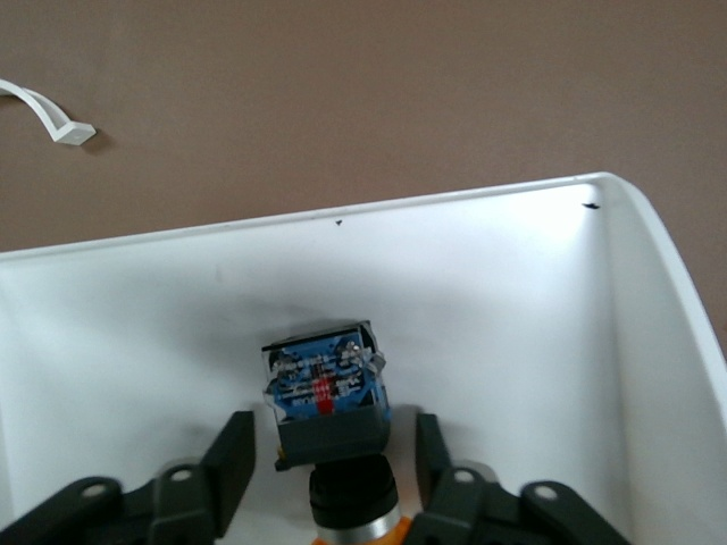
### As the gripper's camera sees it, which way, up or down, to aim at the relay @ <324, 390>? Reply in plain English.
To line up on the relay @ <324, 390>, the camera view shows the gripper should go up.

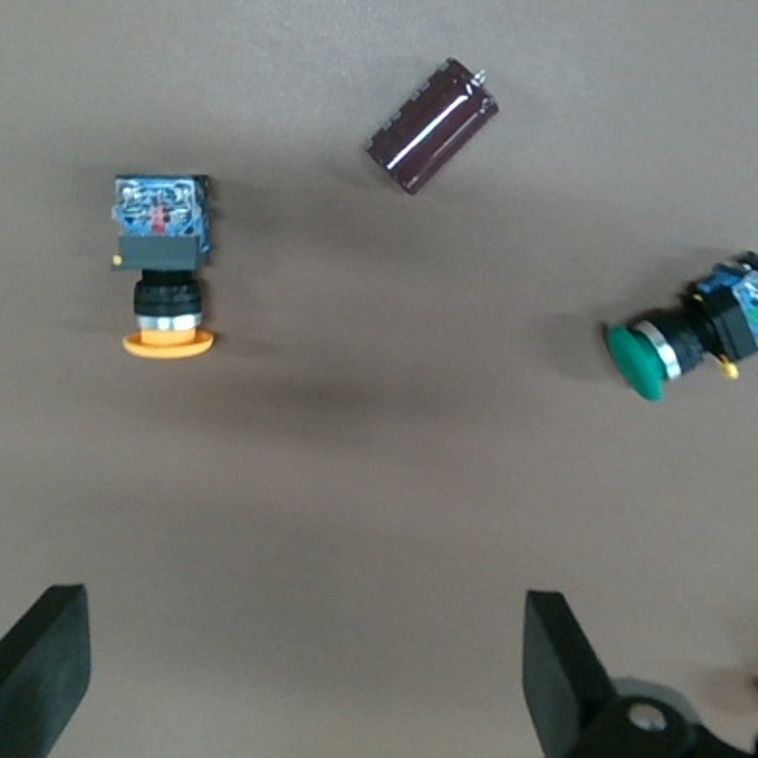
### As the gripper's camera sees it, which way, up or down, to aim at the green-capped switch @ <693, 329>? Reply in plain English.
To line up on the green-capped switch @ <693, 329>, the camera view shows the gripper should go up.

